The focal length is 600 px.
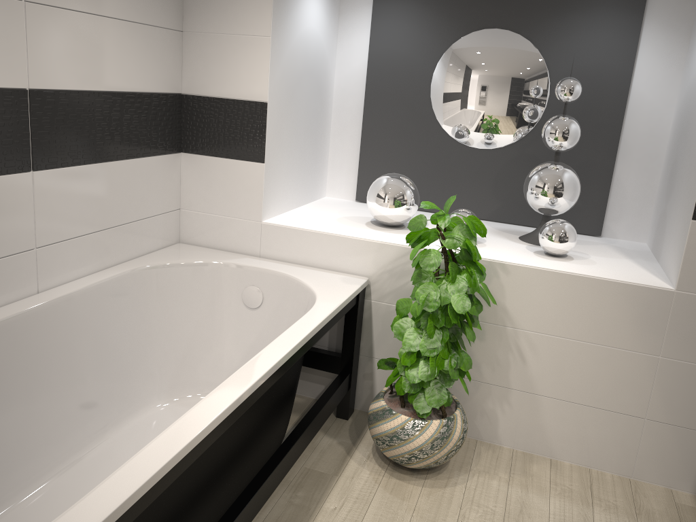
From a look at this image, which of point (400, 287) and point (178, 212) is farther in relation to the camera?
point (178, 212)

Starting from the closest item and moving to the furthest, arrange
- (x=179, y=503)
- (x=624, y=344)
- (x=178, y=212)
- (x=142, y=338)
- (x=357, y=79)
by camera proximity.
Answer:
(x=179, y=503), (x=624, y=344), (x=142, y=338), (x=178, y=212), (x=357, y=79)

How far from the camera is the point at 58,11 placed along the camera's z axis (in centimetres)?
210

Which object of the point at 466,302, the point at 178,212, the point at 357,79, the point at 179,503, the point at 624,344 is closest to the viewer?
the point at 179,503

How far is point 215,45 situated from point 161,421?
66.5 inches

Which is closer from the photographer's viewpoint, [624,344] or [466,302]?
[466,302]

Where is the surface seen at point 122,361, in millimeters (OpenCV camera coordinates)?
(-953, 509, 2540)

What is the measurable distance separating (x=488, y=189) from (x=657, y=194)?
0.83m

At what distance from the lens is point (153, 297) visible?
2.67m

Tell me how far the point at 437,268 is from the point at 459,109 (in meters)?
1.30

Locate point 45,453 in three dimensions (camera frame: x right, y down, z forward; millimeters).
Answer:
(-1090, 762, 2168)

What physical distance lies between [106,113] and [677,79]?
8.62ft

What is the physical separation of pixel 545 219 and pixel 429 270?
3.15 ft

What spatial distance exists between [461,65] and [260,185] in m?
1.25

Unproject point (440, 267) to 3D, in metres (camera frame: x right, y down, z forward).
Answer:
(0.40, 0.11, 2.63)

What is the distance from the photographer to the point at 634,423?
2.49 metres

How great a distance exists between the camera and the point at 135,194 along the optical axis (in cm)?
265

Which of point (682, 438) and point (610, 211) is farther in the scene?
point (610, 211)

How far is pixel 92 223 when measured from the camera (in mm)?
2424

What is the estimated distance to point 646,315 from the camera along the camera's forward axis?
2390 millimetres

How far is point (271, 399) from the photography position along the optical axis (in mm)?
2132

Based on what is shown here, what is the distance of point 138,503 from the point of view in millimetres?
1275

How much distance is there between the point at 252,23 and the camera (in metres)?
2.67
